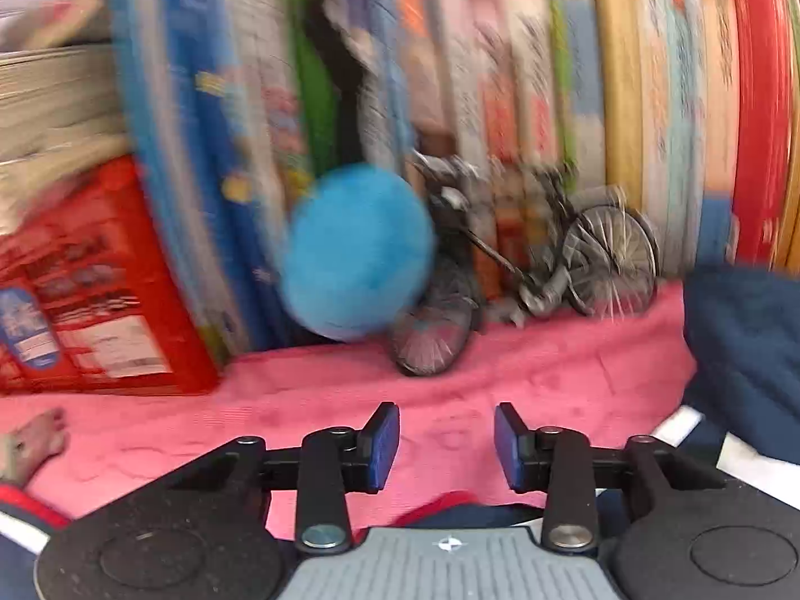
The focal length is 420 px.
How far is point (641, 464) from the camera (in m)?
0.080
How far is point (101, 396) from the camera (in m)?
0.202
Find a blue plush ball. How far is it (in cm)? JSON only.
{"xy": [360, 240], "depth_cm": 16.7}
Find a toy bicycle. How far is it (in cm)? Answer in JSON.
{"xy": [601, 266], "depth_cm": 22.0}
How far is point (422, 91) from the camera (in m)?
0.186
